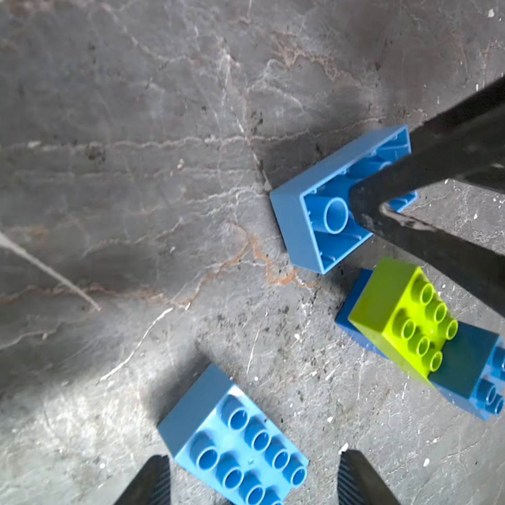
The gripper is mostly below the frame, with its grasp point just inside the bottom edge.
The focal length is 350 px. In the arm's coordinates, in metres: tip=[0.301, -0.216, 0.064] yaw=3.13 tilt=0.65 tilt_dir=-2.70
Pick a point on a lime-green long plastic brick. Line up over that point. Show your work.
Lime-green long plastic brick: pixel (402, 316)
Spot straight below the gripper: (200, 416)
Gap right in the image ≈ 0.079 m
Gap up in the image ≈ 0.027 m
Image right, in the arm's axes = (cos(yaw), sin(yaw)) = (cos(3.13), sin(3.13)) = (-1.000, 0.012)
Image up, in the arm's axes = (-sin(yaw), cos(yaw)) = (-0.012, -1.000)
Move = gap right * image right + gap up * image up = 0.079 * (-1.000, 0.012) + 0.027 * (-0.012, -1.000) = (-0.079, -0.026) m
New position = tip + move = (0.301, -0.216) + (-0.079, -0.026) = (0.222, -0.242) m
Length of the move = sqrt((-0.079)^2 + (-0.026)^2) = 0.083 m
Lined up before moving (within 0.02 m)? 0.083 >= 0.02, so no
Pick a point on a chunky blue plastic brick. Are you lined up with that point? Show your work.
Chunky blue plastic brick: pixel (220, 434)
Spot straight below the gripper: (200, 416)
Gap right in the image ≈ 0.006 m
Gap up in the image ≈ -0.008 m
Image right, in the arm's axes = (cos(yaw), sin(yaw)) = (cos(3.13), sin(3.13)) = (-1.000, 0.012)
Image up, in the arm's axes = (-sin(yaw), cos(yaw)) = (-0.012, -1.000)
Move = gap right * image right + gap up * image up = 0.006 * (-1.000, 0.012) + (-0.008) * (-0.012, -1.000) = (-0.006, 0.008) m
New position = tip + move = (0.301, -0.216) + (-0.006, 0.008) = (0.295, -0.208) m
Length of the move = sqrt((-0.006)^2 + 0.008^2) = 0.010 m
Lined up (within 0.02 m)? 0.010 < 0.02, so yes
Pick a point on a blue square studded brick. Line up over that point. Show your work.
Blue square studded brick: pixel (477, 368)
Spot straight below the gripper: (200, 416)
Gap right in the image ≈ 0.116 m
Gap up in the image ≈ 0.001 m
Image right, in the arm's axes = (cos(yaw), sin(yaw)) = (cos(3.13), sin(3.13)) = (-1.000, 0.012)
Image up, in the arm's axes = (-sin(yaw), cos(yaw)) = (-0.012, -1.000)
Move = gap right * image right + gap up * image up = 0.116 * (-1.000, 0.012) + 0.001 * (-0.012, -1.000) = (-0.116, 0.000) m
New position = tip + move = (0.301, -0.216) + (-0.116, 0.000) = (0.185, -0.216) m
Length of the move = sqrt((-0.116)^2 + 0.000^2) = 0.116 m
Lined up before moving (within 0.02 m)? 0.116 >= 0.02, so no
